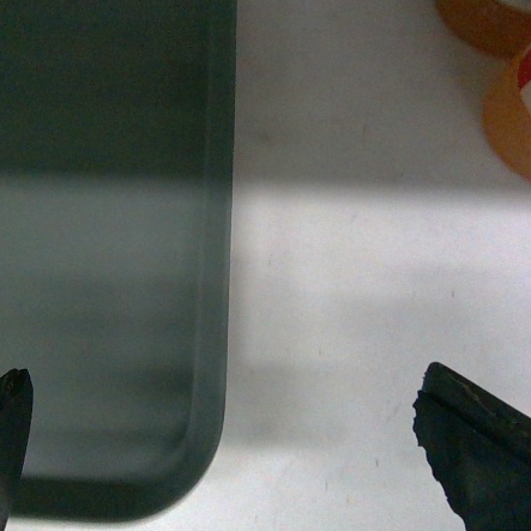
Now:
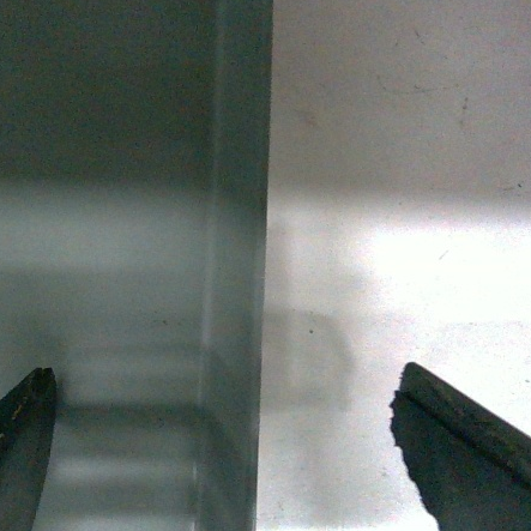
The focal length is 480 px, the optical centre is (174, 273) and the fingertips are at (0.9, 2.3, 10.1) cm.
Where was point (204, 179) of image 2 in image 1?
[199, 177]
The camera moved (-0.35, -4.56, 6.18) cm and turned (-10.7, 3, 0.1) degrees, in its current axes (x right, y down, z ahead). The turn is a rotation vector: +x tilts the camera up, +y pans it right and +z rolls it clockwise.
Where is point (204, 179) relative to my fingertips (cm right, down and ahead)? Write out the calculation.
Same point in image 1: (199, 177)
Lens distortion: small
Without the rotation = (199, 177) rotated by (10.7, -3, -0.1) degrees = (174, 79)
Shift in y = 79 - 179 = -100 px
Pixels from centre = 79 - 273 = -194 px
Depth = (focal length * move down - pixels from centre * move ahead) / shift = (480 * (-4.56) - (-194) * 6.18) / (-100) = (-2188.8 - (-1198.92)) / (-100) = -989.88 / (-100) = 9.9 cm
Right of the camera = (x - centre x) * depth / focal length = (204 - 174) * 9.9 / 480 = 0.6 cm
Down from the camera = (y - centre y) * depth / focal length = (179 - 273) * 9.9 / 480 = -1.9 cm
Offset = (right, down, depth) - fingertips = (0.6, -1.9, 9.9) - (0.9, 2.3, 10.1) = (-0.3, -4.2, -0.2) cm
Between the fingers? no
